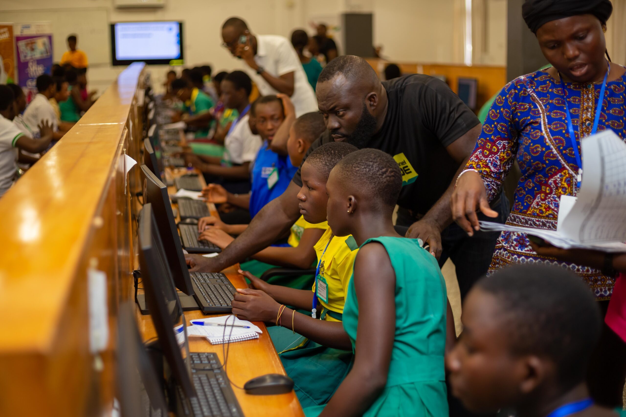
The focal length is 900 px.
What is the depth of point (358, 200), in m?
2.109
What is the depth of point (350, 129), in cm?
257.3
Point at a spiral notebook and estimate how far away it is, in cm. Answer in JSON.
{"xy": [220, 330], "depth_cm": 224.7}
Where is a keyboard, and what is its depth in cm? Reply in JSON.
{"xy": [209, 389], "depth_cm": 191.3}
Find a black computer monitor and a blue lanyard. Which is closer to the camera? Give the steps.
Black computer monitor: pixel (164, 300), depth ≈ 168.5 cm
Blue lanyard: pixel (572, 126), depth ≈ 206.3 cm
Compare the depths: 168.5 < 206.3
Closer: black computer monitor
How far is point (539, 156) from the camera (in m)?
2.092
